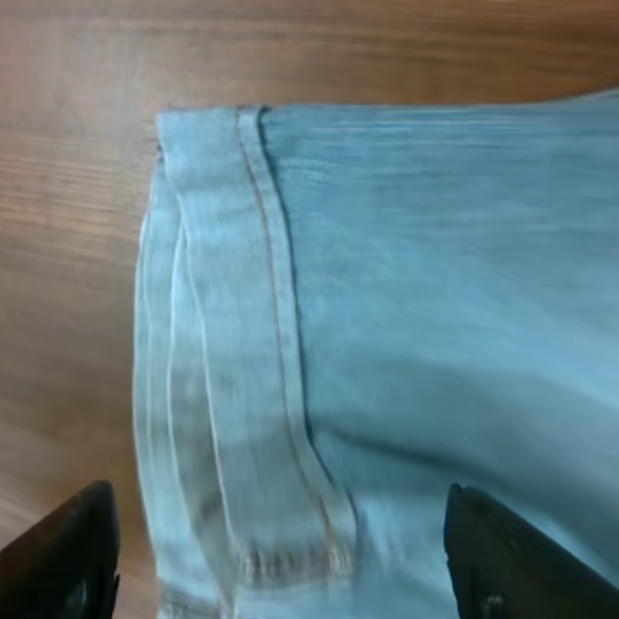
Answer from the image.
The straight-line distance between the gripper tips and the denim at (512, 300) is fifteen centimetres.
